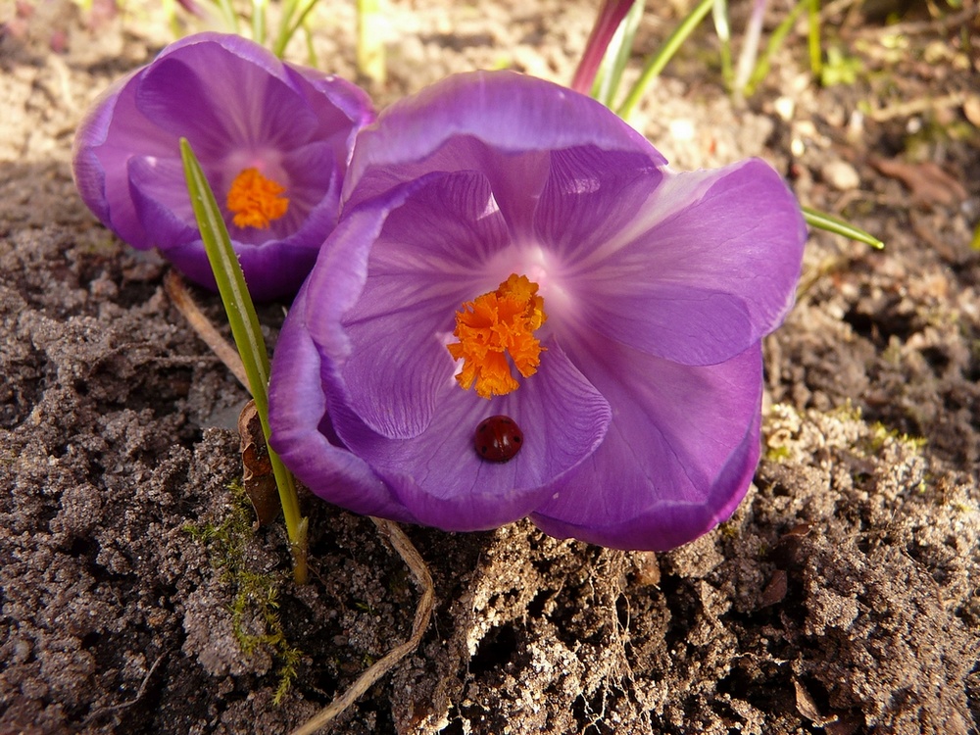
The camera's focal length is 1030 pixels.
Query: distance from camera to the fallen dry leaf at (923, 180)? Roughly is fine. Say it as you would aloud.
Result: Nineteen centimetres.
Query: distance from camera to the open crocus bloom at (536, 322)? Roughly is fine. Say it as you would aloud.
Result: Twelve centimetres.
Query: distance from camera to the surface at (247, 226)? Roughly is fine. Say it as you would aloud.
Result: Fourteen centimetres.
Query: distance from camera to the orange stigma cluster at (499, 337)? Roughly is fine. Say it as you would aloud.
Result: Twelve centimetres.
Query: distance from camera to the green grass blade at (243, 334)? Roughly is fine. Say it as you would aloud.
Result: Eleven centimetres.
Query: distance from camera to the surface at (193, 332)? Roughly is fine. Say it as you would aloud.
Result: Fourteen centimetres.
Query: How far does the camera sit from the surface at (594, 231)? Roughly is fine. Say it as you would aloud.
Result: Twelve centimetres.
